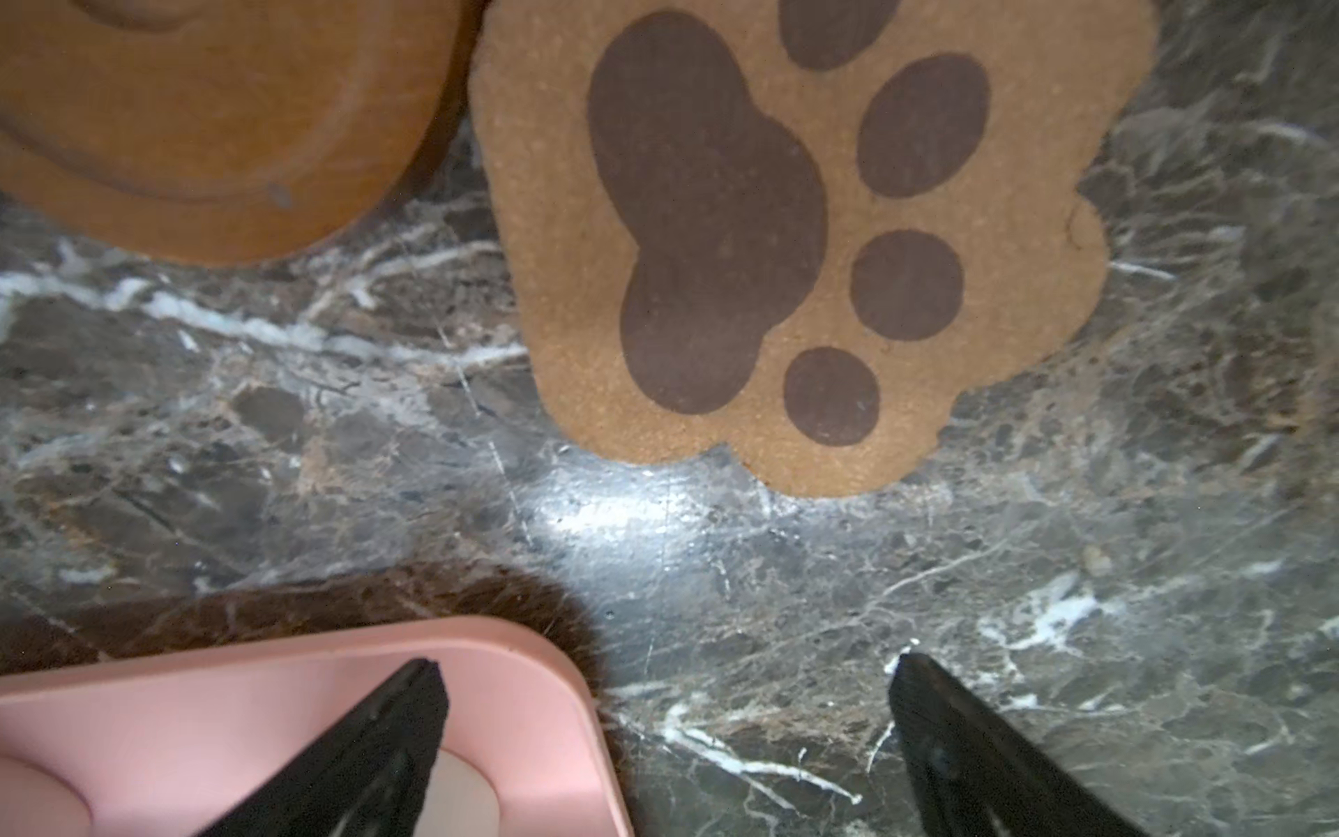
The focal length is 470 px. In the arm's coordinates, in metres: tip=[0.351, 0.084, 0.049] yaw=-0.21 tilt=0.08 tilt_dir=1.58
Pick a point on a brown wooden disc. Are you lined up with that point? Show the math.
Brown wooden disc: at (211, 129)
Where the gripper would land: (665, 555)
Gap right in the image ≈ -0.079 m
Gap up in the image ≈ 0.095 m
Image right, in the arm's axes = (cos(yaw), sin(yaw)) = (cos(-0.21), sin(-0.21)) = (0.978, -0.208)
Image up, in the arm's axes = (-sin(yaw), cos(yaw)) = (0.208, 0.978)
Move = gap right * image right + gap up * image up = -0.079 * (0.978, -0.208) + 0.095 * (0.208, 0.978) = (-0.058, 0.109) m
New position = tip + move = (0.351, 0.084) + (-0.058, 0.109) = (0.293, 0.193) m
Length of the move = sqrt((-0.058)^2 + 0.109^2) = 0.123 m
Lined up (within 0.02 m)? 0.123 >= 0.02, so no
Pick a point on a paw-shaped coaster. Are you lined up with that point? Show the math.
Paw-shaped coaster: at (802, 231)
Where the gripper would land: (665, 555)
Gap right in the image ≈ 0.028 m
Gap up in the image ≈ 0.079 m
Image right, in the arm's axes = (cos(yaw), sin(yaw)) = (cos(-0.21), sin(-0.21)) = (0.978, -0.208)
Image up, in the arm's axes = (-sin(yaw), cos(yaw)) = (0.208, 0.978)
Move = gap right * image right + gap up * image up = 0.028 * (0.978, -0.208) + 0.079 * (0.208, 0.978) = (0.044, 0.071) m
New position = tip + move = (0.351, 0.084) + (0.044, 0.071) = (0.395, 0.155) m
Length of the move = sqrt(0.044^2 + 0.071^2) = 0.084 m
Lined up (within 0.02 m)? 0.084 >= 0.02, so no
